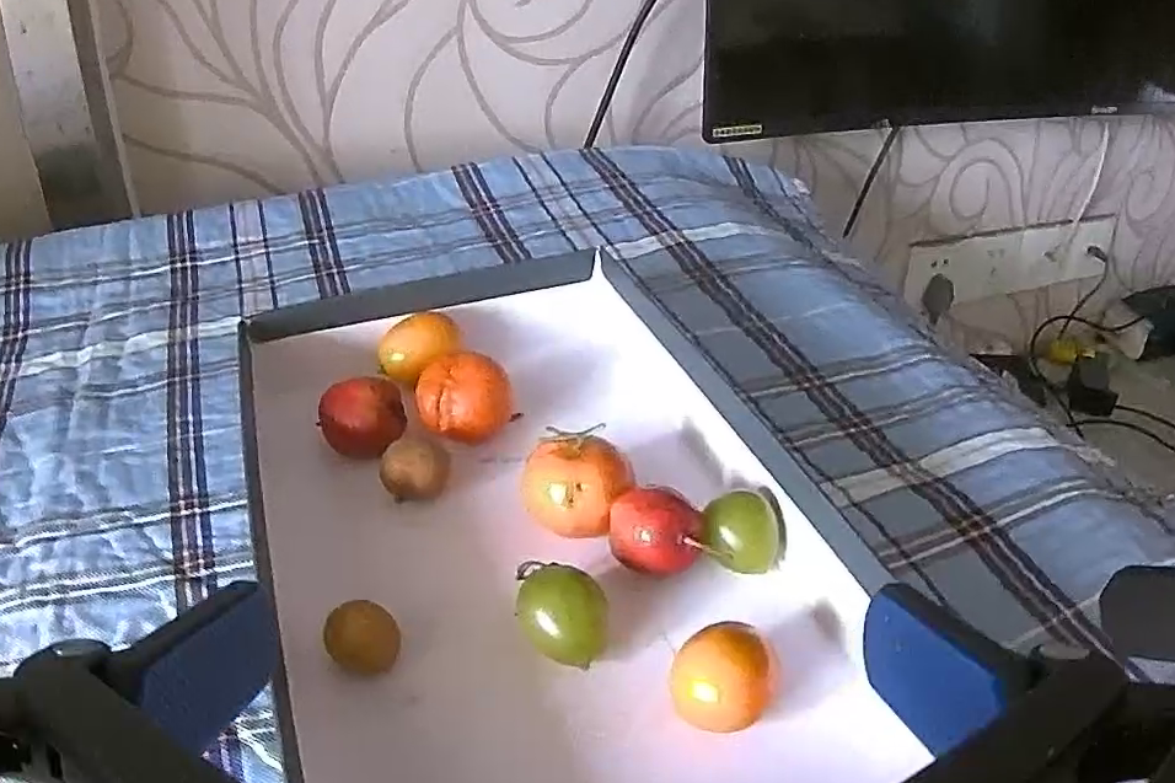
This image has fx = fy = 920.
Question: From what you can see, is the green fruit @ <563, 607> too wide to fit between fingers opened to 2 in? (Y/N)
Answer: N

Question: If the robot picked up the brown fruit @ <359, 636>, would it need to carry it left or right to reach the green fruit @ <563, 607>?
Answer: right

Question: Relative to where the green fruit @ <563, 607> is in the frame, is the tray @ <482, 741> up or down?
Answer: down

